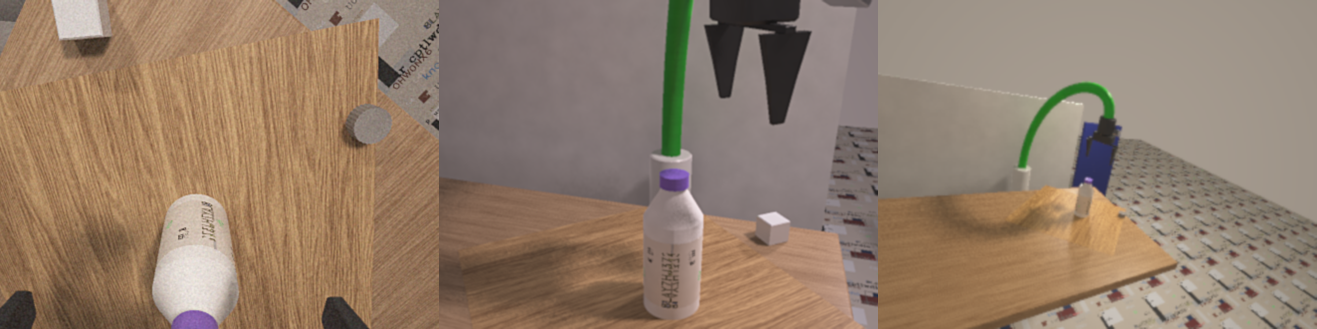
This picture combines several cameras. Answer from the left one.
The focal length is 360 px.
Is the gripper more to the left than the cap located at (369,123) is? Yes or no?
yes
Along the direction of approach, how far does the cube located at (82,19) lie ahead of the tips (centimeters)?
about 18.9 centimeters
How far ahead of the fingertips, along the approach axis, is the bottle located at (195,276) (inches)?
about 3.5 inches
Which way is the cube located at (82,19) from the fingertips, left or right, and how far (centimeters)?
7.2 centimeters left
